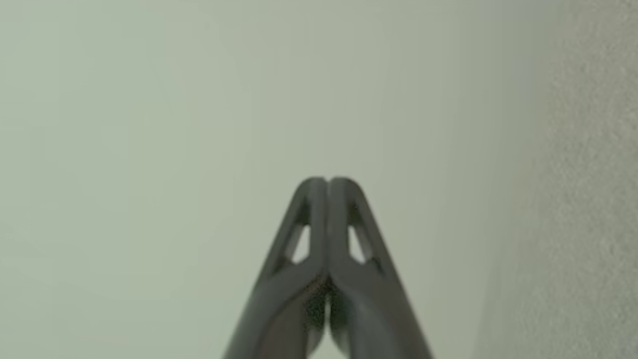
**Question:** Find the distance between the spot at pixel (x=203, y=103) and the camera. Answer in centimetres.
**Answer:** 75.5 centimetres or so.

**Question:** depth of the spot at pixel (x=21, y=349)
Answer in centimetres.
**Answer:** Close to 113.5 centimetres.

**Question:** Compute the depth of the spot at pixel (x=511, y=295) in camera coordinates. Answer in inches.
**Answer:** It's 16.6 inches away.

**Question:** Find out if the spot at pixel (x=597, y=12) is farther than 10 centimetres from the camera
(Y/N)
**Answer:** Y

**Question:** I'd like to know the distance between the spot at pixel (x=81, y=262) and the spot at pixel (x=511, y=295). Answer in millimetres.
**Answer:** About 796 millimetres, straight-line.

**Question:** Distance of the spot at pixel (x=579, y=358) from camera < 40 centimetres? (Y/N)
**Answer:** Y

